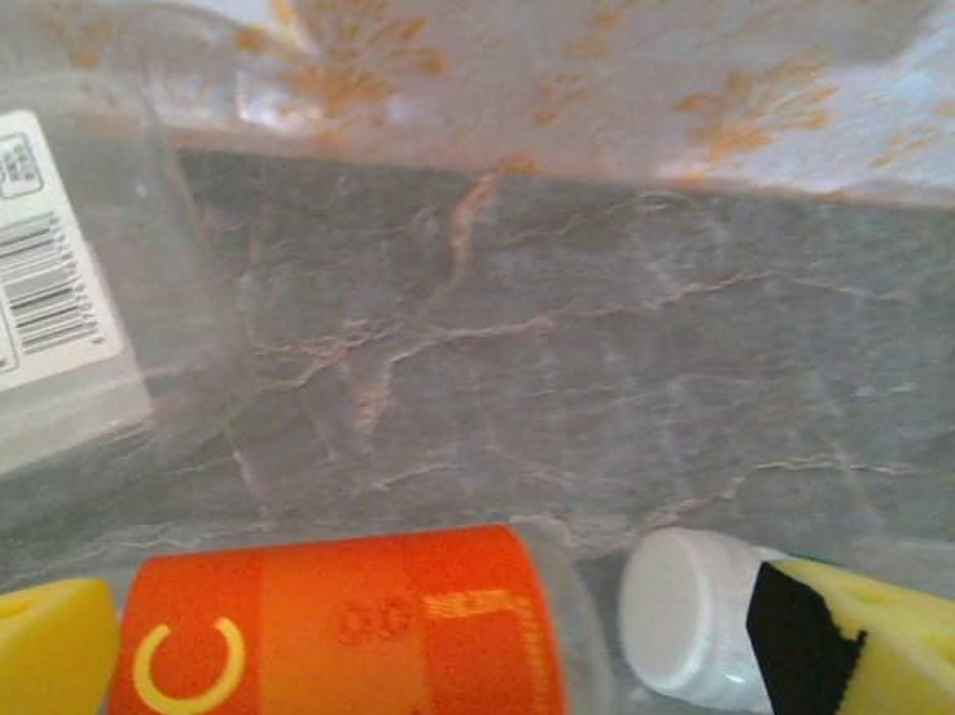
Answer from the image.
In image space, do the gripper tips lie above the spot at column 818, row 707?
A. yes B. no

A. yes

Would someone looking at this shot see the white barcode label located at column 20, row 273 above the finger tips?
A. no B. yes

B. yes

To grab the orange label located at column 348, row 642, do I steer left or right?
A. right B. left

B. left

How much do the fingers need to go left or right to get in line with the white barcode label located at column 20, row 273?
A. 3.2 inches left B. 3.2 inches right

A. 3.2 inches left

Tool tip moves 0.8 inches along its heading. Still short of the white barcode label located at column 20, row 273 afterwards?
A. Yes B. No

A. Yes

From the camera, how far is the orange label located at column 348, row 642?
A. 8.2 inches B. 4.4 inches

B. 4.4 inches

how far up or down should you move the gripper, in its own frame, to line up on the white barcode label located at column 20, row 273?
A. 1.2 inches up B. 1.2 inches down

A. 1.2 inches up

